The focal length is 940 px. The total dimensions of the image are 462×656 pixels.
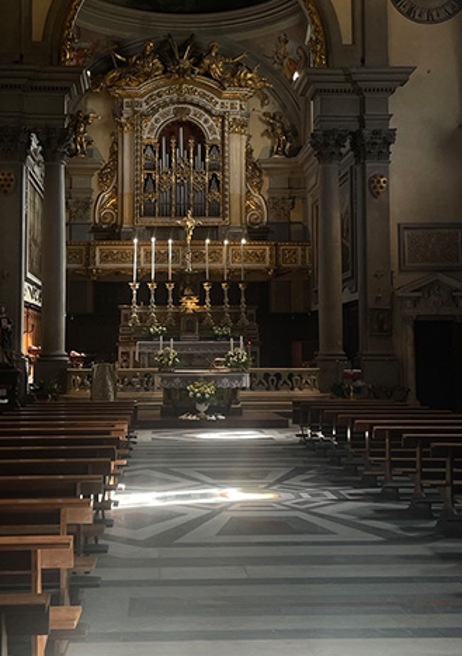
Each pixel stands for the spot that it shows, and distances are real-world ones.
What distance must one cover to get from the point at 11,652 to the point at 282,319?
82.1 ft

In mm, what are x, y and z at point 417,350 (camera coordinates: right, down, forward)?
(3915, 462, 19987)

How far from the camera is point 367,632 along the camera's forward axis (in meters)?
4.84

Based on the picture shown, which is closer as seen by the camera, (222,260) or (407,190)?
(407,190)

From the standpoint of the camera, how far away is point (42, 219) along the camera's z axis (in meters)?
21.6

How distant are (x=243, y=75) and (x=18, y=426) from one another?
868 inches

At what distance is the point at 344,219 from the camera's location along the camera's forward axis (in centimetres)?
2372

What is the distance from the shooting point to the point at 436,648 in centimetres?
460

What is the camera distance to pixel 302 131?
95.0 ft

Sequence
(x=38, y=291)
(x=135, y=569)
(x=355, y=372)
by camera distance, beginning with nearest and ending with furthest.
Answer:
1. (x=135, y=569)
2. (x=355, y=372)
3. (x=38, y=291)

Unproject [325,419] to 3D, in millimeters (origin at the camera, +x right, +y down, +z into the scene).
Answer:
(1261, 1221, 12799)

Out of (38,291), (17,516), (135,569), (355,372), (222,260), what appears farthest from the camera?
(222,260)

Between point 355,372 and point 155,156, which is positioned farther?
point 155,156

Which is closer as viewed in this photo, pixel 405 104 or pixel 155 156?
pixel 405 104

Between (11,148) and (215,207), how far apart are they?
11.0 metres

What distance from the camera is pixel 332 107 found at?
19.8m

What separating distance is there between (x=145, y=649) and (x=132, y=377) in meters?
16.1

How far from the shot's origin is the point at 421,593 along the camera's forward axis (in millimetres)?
5620

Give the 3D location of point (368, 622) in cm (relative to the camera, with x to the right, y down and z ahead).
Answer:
(72, 154, 502)

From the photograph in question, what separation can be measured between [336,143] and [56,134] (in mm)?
5912

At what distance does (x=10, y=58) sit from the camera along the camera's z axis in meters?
19.3

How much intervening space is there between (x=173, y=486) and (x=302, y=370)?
1104 centimetres

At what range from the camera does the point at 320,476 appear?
10.7m
